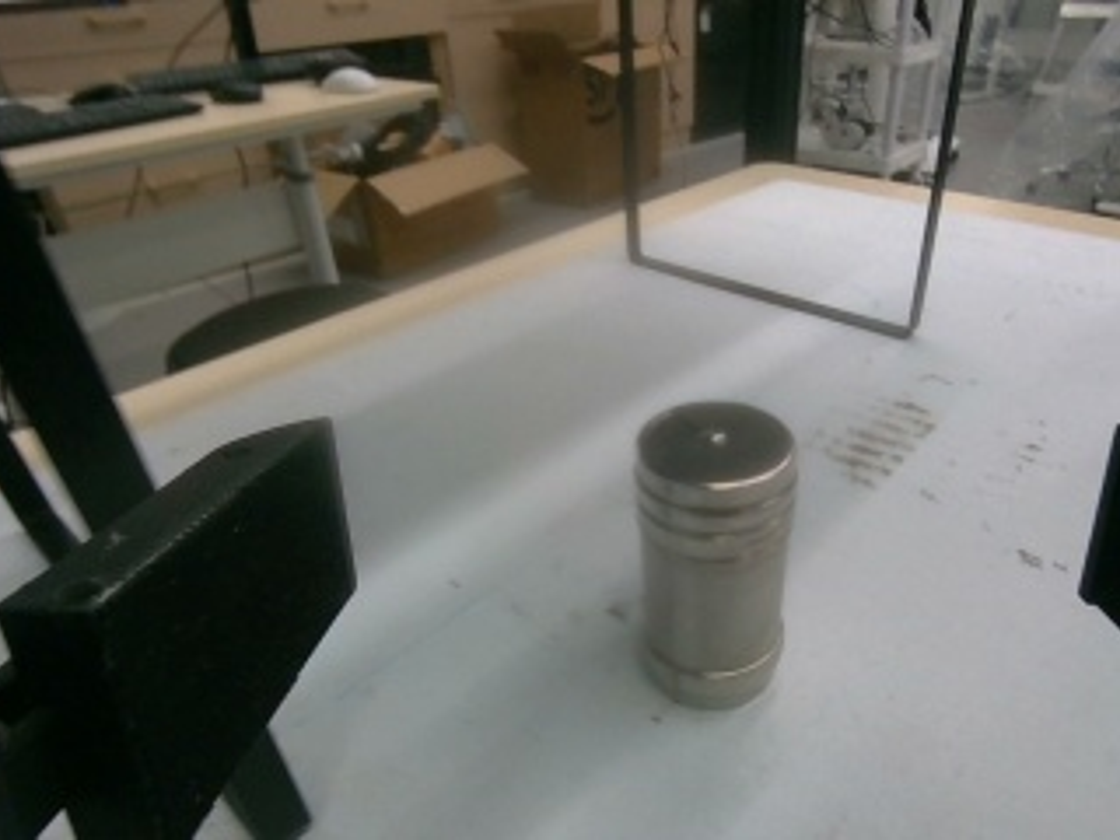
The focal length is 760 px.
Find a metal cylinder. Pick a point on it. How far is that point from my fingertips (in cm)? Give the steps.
Where the fingertips would meet: at (703, 471), depth ~ 11.4 cm
Metal cylinder: at (719, 547), depth ~ 18.2 cm
Forward = object depth - fingertip depth = 18.2 - 11.4 = 6.8 cm
Right of the fingertips ~ 1.0 cm
Down from the fingertips ~ 2.3 cm
Total distance = sqrt(forward**2 + right**2 + down**2) = sqrt(6.8**2 + 1.0**2 + 2.3**2) = 7.2 cm
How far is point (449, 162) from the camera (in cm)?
230.2
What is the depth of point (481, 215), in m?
2.519
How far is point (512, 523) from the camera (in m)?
0.287
